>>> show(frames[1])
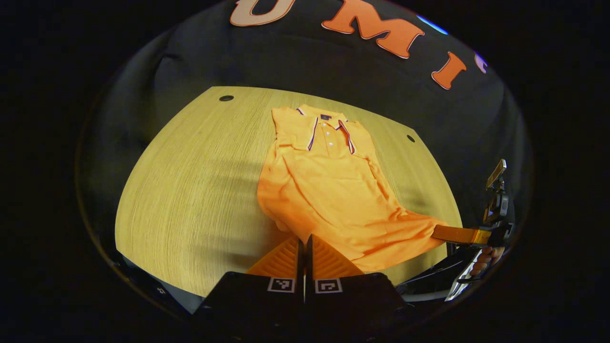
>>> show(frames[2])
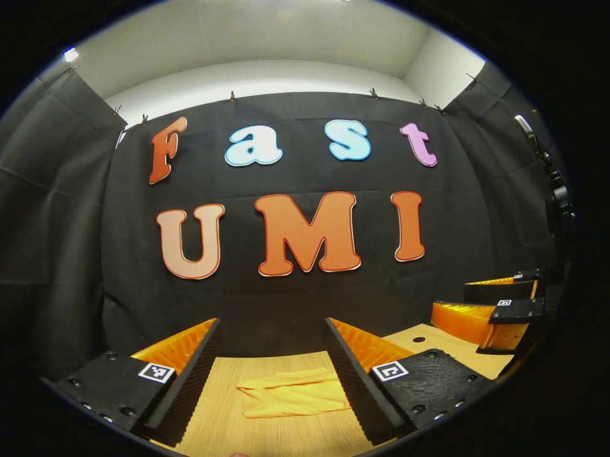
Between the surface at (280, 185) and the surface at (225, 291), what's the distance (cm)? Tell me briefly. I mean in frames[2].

Close to 50.9 centimetres.

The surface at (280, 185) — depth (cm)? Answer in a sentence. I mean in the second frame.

That's 76.8 centimetres.

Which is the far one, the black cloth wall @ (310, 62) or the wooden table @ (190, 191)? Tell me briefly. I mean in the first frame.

Looks like the black cloth wall.

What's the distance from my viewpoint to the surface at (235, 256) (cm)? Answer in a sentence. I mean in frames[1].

It's about 19.9 centimetres away.

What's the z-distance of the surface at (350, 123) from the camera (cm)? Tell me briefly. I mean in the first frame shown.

About 49.2 centimetres from the camera.

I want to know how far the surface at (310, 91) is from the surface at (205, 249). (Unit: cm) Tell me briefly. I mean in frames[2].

Roughly 108.7 centimetres.

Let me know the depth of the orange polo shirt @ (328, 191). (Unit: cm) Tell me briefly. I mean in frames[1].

Roughly 31.1 centimetres.

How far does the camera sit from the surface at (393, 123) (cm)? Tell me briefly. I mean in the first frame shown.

Around 66.7 centimetres.

